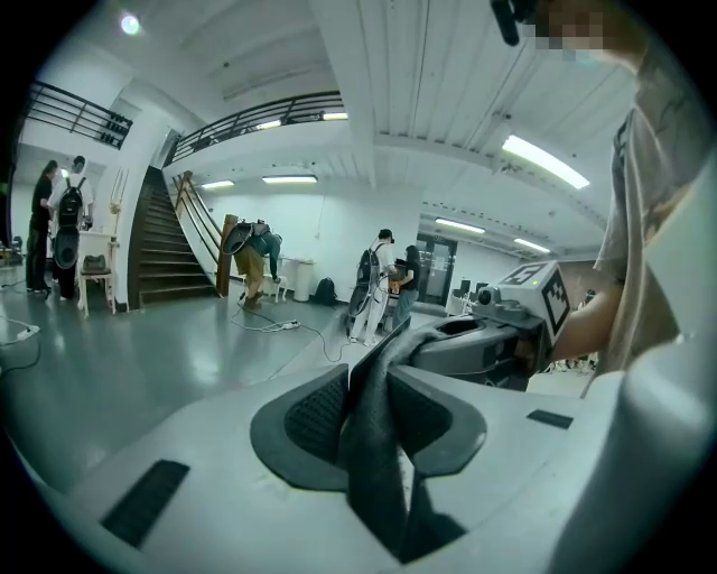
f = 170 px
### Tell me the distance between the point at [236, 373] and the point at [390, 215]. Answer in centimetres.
319.0

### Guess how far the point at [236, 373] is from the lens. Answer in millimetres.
840

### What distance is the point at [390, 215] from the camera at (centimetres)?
305.0

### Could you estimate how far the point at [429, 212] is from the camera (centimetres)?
367.5

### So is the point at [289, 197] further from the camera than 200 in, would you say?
No.

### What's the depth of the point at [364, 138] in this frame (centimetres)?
163.9

